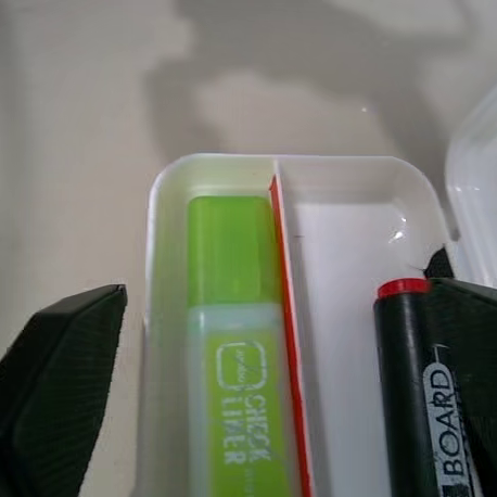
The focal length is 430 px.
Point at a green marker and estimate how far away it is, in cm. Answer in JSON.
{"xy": [243, 463], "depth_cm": 10.9}
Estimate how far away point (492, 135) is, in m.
0.156
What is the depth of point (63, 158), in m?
0.171
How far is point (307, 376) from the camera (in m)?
0.131
